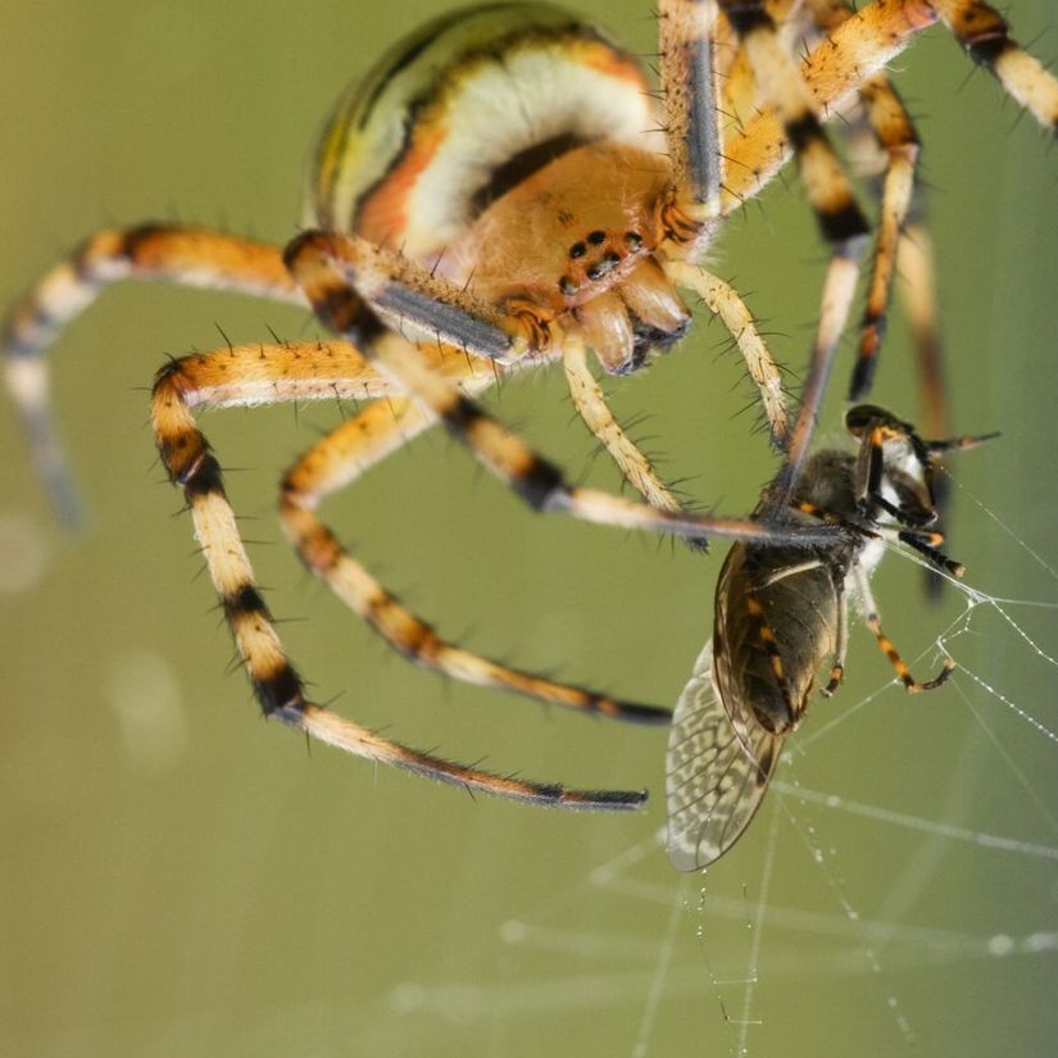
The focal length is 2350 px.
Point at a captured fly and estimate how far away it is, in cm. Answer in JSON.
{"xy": [795, 626], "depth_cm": 4.7}
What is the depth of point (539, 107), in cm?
6.3
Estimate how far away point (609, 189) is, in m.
0.061
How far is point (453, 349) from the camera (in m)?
0.059
